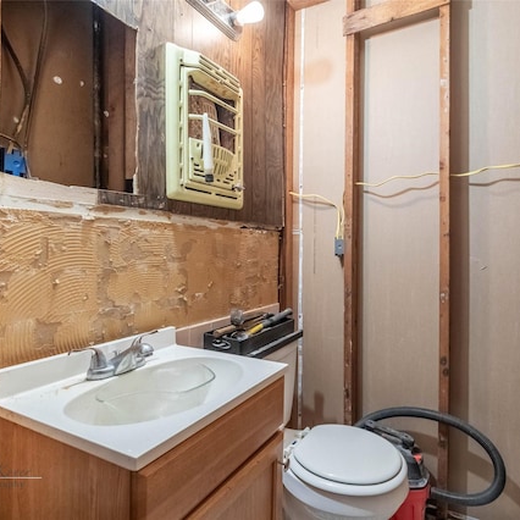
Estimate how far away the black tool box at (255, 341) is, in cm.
124.4
